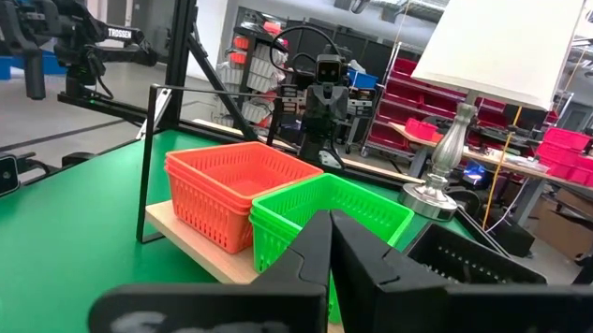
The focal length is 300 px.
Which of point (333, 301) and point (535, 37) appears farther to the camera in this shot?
point (535, 37)

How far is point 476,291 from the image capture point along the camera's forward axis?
0.114ft

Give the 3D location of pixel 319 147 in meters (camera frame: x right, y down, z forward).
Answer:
(0.056, -0.046, 0.732)

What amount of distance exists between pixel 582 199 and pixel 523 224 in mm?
573

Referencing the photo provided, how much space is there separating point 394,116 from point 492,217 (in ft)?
5.252

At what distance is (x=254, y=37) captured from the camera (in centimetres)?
257.7

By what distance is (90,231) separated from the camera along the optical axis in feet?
1.093

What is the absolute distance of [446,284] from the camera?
0.037 m

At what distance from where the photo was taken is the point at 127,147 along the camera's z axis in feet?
1.855

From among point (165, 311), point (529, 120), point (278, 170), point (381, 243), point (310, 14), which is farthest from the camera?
point (310, 14)

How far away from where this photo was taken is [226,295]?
0.115 feet

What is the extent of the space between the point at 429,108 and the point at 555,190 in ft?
5.012

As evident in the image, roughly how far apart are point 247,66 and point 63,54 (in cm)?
210.4

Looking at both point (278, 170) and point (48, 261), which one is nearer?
point (48, 261)

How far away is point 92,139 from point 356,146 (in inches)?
109.08

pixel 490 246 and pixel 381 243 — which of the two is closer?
pixel 381 243

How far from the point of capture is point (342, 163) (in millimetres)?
758

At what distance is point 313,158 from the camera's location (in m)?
0.740

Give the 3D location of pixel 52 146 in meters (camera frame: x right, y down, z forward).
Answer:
(-1.976, -0.163, 2.461)

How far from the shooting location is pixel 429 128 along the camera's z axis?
235.9 cm

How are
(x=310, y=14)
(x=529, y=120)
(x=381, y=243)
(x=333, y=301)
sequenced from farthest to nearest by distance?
(x=310, y=14), (x=529, y=120), (x=333, y=301), (x=381, y=243)

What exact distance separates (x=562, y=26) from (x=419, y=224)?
1.314ft

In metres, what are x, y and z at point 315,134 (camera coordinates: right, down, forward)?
(0.044, -0.076, 0.720)
